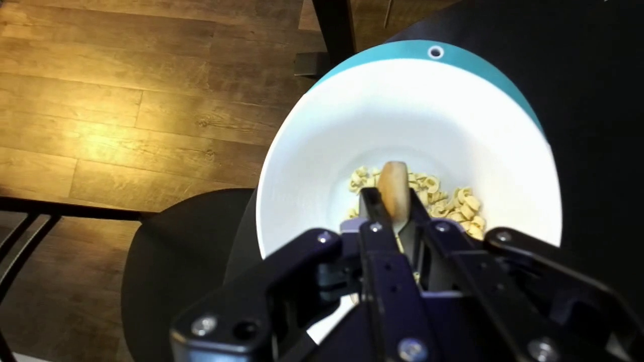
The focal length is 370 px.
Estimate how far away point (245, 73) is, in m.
1.36
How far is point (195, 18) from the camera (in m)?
1.41
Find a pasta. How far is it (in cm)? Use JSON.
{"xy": [459, 209], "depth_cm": 42.7}
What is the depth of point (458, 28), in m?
0.52
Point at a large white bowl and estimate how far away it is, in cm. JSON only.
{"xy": [410, 111], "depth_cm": 40.0}
